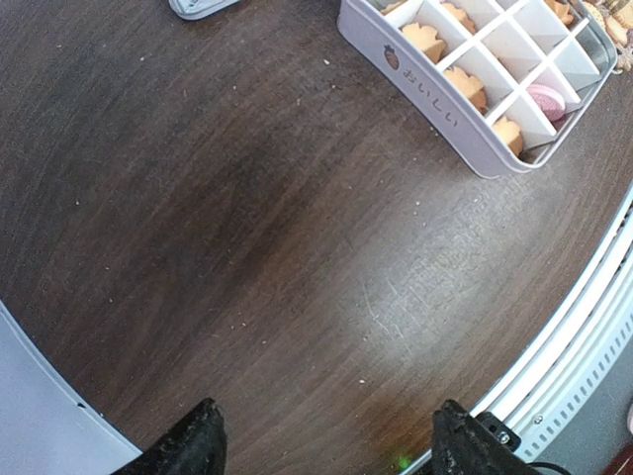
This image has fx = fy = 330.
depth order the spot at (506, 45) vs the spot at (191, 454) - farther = The spot at (506, 45).
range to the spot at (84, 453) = 23 cm.
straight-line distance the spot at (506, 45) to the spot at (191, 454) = 30 cm.
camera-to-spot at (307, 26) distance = 22 cm.
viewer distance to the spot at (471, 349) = 25 cm.
